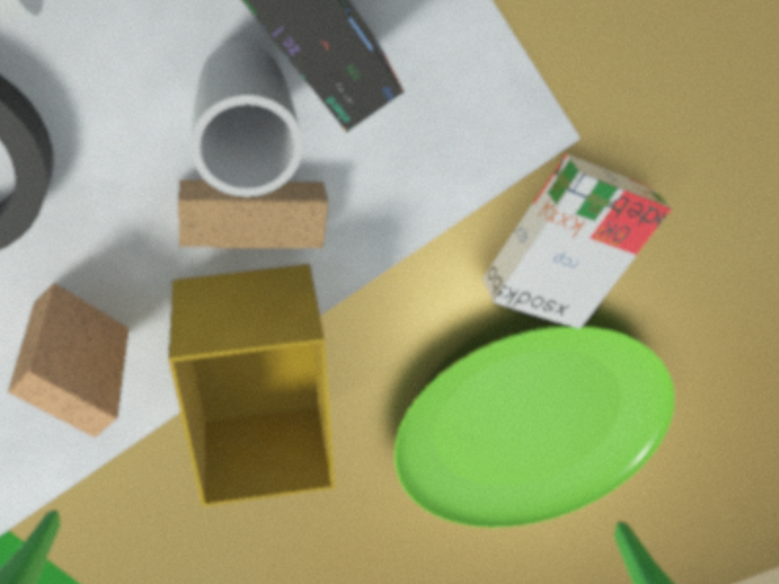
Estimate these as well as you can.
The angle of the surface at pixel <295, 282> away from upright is 0 deg.
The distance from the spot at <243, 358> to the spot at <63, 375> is 12.8cm.
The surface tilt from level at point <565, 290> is 0 deg.
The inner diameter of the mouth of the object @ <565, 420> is 20.6cm.
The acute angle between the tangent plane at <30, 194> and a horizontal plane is 0 deg.
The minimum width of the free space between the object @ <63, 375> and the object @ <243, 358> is 3.2cm.
